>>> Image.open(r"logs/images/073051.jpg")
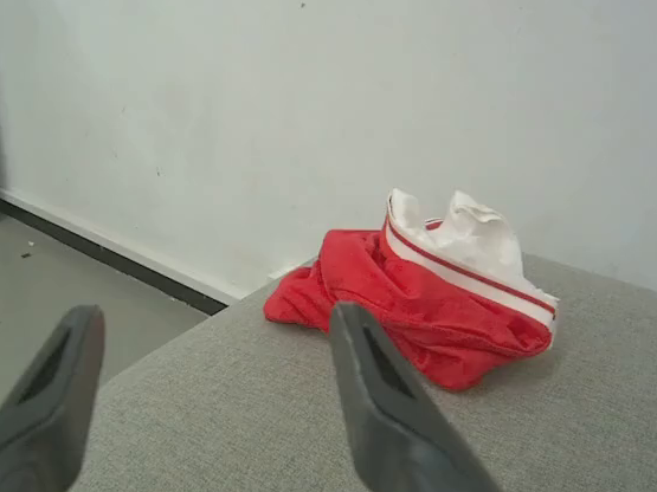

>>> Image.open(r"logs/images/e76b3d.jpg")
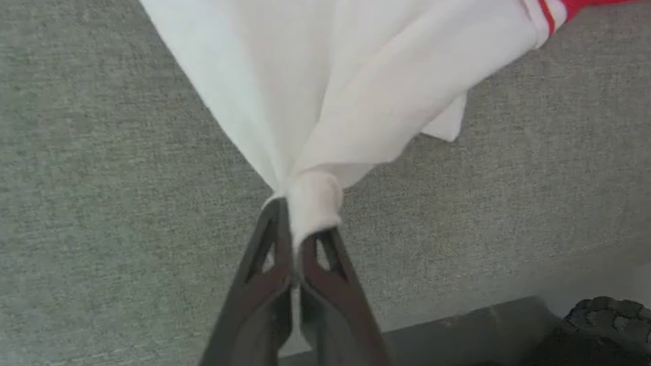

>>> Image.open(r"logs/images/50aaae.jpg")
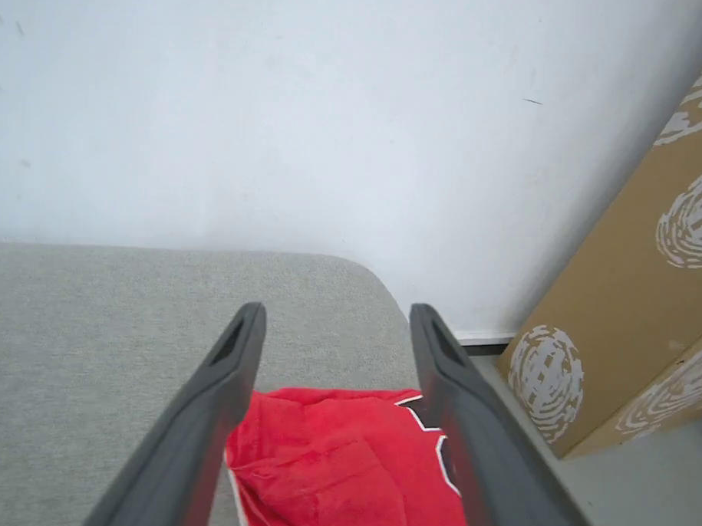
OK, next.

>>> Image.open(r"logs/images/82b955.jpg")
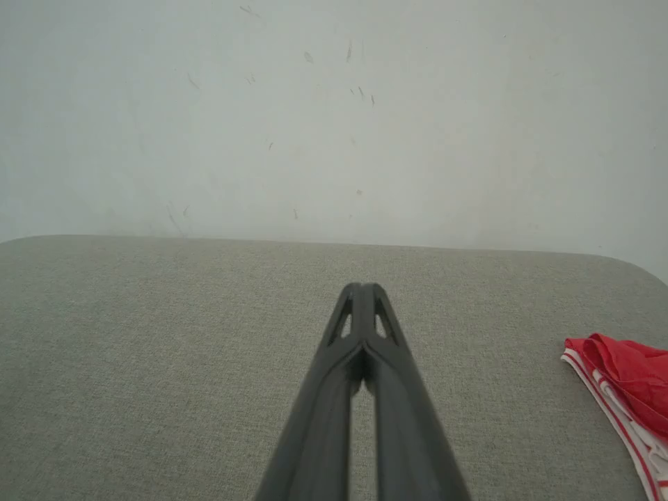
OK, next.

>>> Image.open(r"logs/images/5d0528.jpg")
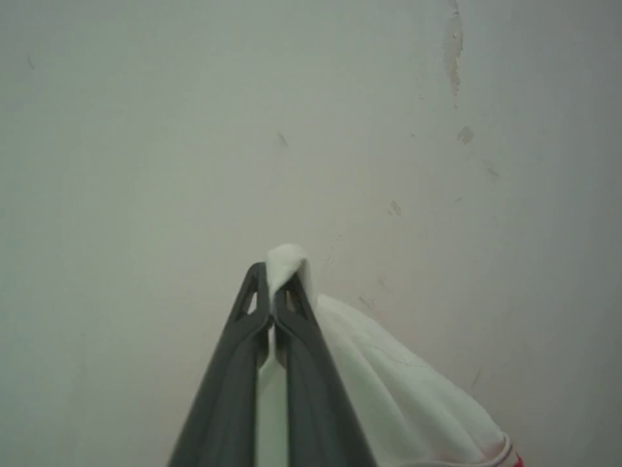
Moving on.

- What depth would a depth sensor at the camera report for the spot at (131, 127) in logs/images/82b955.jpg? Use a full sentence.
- The camera sees the spot at (131, 127) in logs/images/82b955.jpg at a depth of 651 millimeters.
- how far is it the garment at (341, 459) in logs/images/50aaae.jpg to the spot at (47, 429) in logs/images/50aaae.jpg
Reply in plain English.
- Straight-line distance, the garment at (341, 459) in logs/images/50aaae.jpg to the spot at (47, 429) in logs/images/50aaae.jpg: 192 millimeters.
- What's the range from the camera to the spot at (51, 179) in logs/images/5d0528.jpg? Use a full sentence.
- The spot at (51, 179) in logs/images/5d0528.jpg has a depth from the camera of 230 millimeters.
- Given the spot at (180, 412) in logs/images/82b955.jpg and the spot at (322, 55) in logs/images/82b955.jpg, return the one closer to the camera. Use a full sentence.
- Between the spot at (180, 412) in logs/images/82b955.jpg and the spot at (322, 55) in logs/images/82b955.jpg, the one closer to the camera is the spot at (180, 412) in logs/images/82b955.jpg.
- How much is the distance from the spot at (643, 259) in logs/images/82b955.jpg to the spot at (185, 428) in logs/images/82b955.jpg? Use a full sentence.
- Taking depth into account, the spot at (643, 259) in logs/images/82b955.jpg and the spot at (185, 428) in logs/images/82b955.jpg are 741 millimeters apart.
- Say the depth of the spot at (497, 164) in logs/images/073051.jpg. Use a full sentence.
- Seen from the camera, the spot at (497, 164) in logs/images/073051.jpg lies at a depth of 764 millimeters.
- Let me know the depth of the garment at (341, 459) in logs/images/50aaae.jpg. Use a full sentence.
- The camera is separated from the garment at (341, 459) in logs/images/50aaae.jpg by 219 millimeters.
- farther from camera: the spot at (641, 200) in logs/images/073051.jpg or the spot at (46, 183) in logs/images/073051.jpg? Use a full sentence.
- In terms of distance to the camera, between the spot at (641, 200) in logs/images/073051.jpg and the spot at (46, 183) in logs/images/073051.jpg the larger belongs to the spot at (46, 183) in logs/images/073051.jpg.
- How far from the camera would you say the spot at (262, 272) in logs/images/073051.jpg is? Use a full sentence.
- Seen from the camera, the spot at (262, 272) in logs/images/073051.jpg lies at a depth of 1061 millimeters.
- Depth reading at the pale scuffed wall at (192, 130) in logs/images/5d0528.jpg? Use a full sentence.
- The estimated depth of the pale scuffed wall at (192, 130) in logs/images/5d0528.jpg from the camera is 248 millimeters.
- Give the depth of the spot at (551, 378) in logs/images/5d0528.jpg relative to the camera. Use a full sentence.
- Looking through the camera, the spot at (551, 378) in logs/images/5d0528.jpg is about 377 millimeters away.
